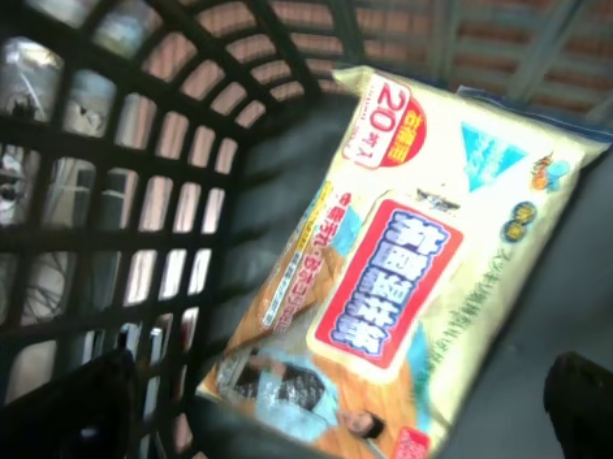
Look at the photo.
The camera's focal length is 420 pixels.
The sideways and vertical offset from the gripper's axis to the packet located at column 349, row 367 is 0.006 m to the right and 0.084 m down.
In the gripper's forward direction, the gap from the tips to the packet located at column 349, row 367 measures 0.087 m.
